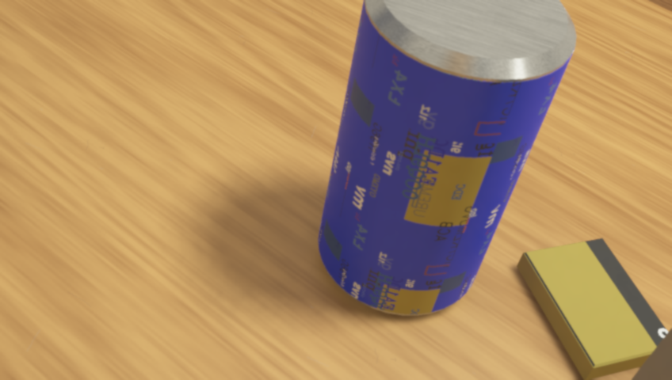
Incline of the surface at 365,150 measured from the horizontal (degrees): 90
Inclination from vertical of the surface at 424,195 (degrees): 0
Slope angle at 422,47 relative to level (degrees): 45
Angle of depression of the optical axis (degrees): 45
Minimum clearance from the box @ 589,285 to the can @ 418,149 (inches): 0.7
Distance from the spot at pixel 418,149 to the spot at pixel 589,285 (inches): 4.6
